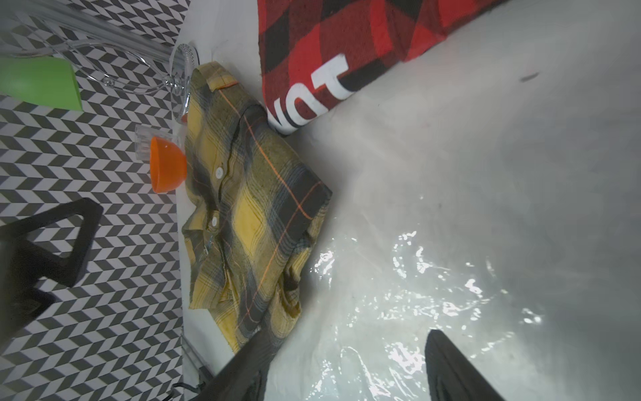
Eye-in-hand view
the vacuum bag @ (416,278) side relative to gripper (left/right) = right
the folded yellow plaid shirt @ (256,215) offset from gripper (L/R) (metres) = 0.064 left
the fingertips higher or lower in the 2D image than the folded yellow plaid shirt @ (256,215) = lower
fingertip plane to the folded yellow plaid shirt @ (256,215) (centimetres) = 11.5
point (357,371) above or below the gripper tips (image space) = below
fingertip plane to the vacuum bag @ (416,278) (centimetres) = 3.7
